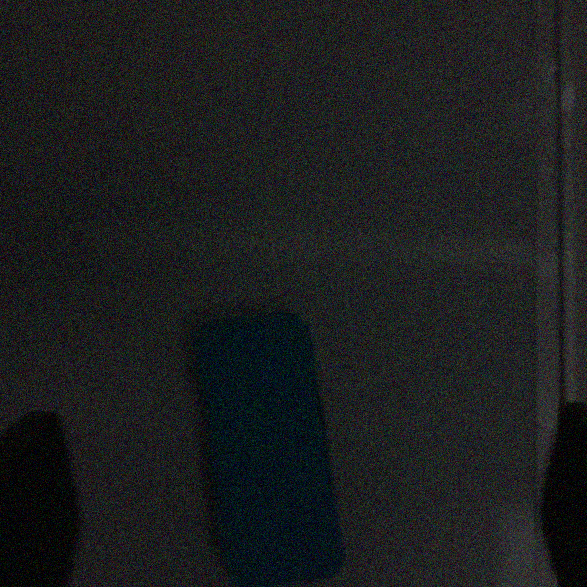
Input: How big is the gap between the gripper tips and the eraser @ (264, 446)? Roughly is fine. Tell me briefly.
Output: It measures 19cm.
